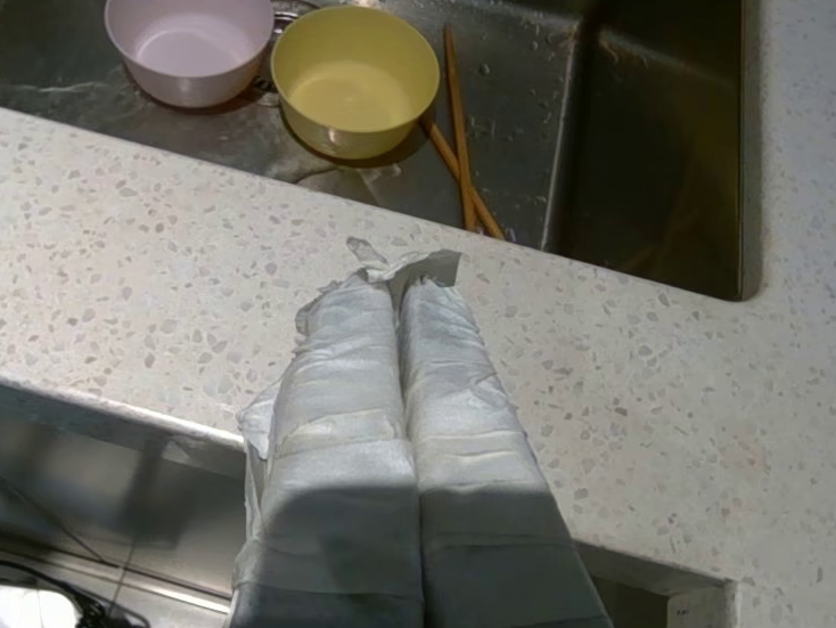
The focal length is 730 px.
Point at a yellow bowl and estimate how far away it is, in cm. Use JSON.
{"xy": [353, 60], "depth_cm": 56.7}
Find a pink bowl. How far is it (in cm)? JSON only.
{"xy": [186, 13], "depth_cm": 57.6}
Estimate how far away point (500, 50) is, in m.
0.598
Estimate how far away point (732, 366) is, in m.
0.250
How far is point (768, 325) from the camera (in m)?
0.258
